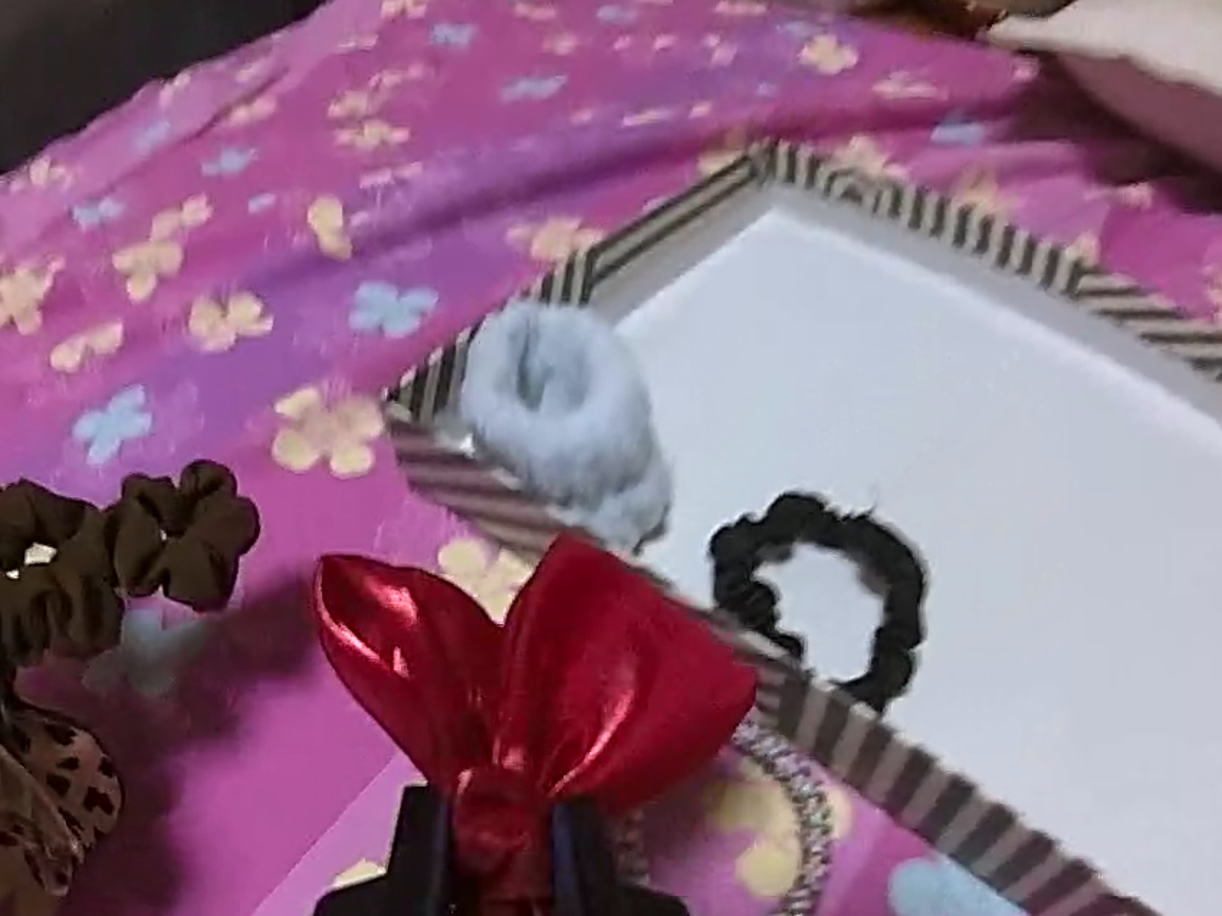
[request] Asked to hand over the right-hand one of the two as seen in the picture, which would you give, the black scrunchie at pixel [745, 545] or the grey scrunchie at pixel [554, 401]?
[reply] the black scrunchie
[request] Which of the black scrunchie at pixel [745, 545] or the grey scrunchie at pixel [554, 401] sits with a smaller gap to the image's lower border?
[reply] the black scrunchie
[request] Does the grey scrunchie at pixel [554, 401] miss out on being the more distant of it and the red metallic bow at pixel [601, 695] from the lens?
[reply] no
[request] For the grey scrunchie at pixel [554, 401] and the red metallic bow to be equally far from the camera by moving only the grey scrunchie at pixel [554, 401], should the grey scrunchie at pixel [554, 401] go toward the camera or away from the camera?
[reply] toward the camera
[request] A tight bounding box around the black scrunchie at pixel [745, 545] must grow to also include the grey scrunchie at pixel [554, 401]. Which side edge has to be pushed outward, the right or left one?
[reply] left
